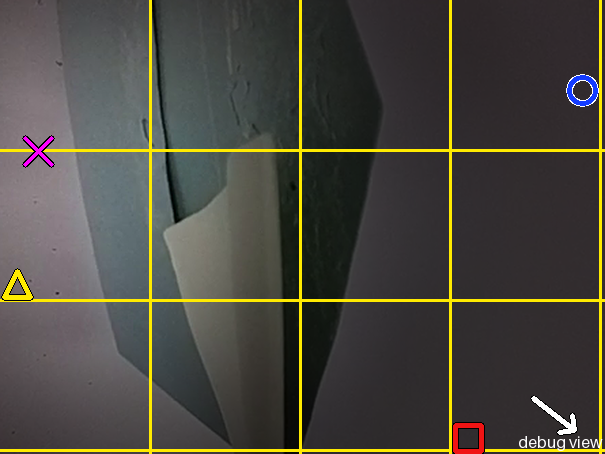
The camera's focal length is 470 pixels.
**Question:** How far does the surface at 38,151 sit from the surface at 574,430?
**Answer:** around 59.6 cm

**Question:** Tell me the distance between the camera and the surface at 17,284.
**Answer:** around 29.9 cm

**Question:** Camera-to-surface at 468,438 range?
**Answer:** around 50.2 cm

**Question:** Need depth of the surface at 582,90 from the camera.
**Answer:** around 43.9 cm

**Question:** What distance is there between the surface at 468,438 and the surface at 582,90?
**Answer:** around 42.3 cm

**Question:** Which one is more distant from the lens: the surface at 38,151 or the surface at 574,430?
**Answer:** the surface at 574,430

